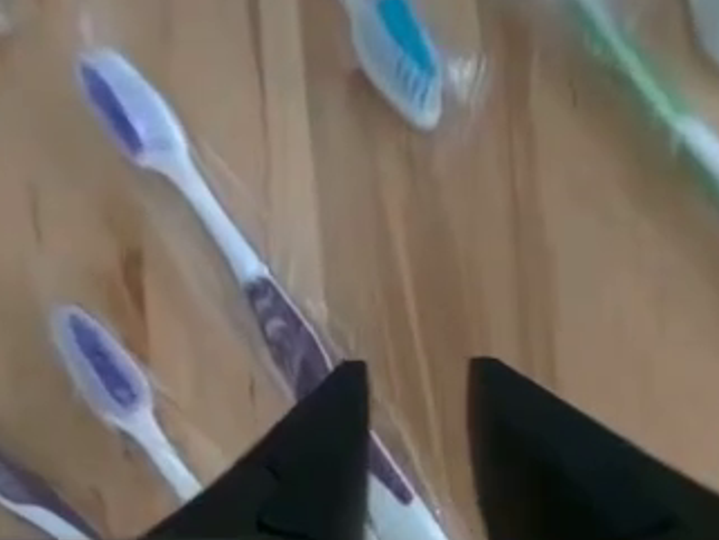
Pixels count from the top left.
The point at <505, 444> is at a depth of 84 millimetres.
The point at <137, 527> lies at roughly 171 millimetres from the camera.
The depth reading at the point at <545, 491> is 73 millimetres.
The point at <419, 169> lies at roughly 172 millimetres from the camera.
